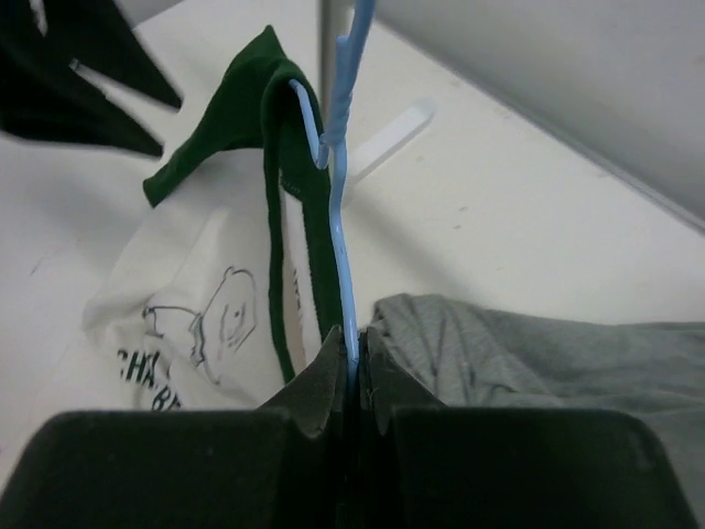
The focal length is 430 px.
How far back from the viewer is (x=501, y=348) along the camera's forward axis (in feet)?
1.362

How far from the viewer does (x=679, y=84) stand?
49.9 cm

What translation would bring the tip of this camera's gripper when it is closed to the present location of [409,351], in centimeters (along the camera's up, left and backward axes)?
(-5.6, -5.1, -26.6)

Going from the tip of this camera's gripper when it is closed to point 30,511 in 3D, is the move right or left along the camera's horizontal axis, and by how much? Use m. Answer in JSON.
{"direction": "left", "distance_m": 0.021}

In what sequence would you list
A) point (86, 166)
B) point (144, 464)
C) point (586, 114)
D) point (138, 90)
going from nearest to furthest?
1. point (144, 464)
2. point (138, 90)
3. point (86, 166)
4. point (586, 114)

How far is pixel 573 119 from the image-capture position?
61.0cm

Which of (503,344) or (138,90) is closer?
(138,90)

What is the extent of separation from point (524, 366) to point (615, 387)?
0.077m

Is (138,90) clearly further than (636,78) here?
No

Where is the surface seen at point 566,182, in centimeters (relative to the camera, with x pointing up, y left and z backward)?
(10.9, -26.6, -54.9)

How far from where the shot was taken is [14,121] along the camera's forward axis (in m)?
0.215

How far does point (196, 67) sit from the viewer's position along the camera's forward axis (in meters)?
0.610

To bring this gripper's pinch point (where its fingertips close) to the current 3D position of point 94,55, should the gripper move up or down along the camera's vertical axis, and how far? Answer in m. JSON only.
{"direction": "up", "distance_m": 0.143}

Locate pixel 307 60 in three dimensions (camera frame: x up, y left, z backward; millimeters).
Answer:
(301, 73, -625)

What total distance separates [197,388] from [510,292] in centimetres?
33.6

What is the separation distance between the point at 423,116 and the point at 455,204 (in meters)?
0.134

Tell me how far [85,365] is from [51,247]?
0.507 feet

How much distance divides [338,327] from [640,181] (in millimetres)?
603

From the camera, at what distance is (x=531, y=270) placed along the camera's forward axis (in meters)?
0.491

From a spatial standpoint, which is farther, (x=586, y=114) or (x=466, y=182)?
(x=586, y=114)

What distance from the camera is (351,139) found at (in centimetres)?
56.4

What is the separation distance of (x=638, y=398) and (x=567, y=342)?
0.076 m

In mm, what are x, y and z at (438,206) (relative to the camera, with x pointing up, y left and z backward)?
(74, -98, -524)

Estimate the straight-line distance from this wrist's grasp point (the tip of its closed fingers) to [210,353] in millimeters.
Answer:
268

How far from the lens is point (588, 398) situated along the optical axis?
0.384 metres

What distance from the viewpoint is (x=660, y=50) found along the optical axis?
19.29 inches

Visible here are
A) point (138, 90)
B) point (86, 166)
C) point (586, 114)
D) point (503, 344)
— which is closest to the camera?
point (138, 90)
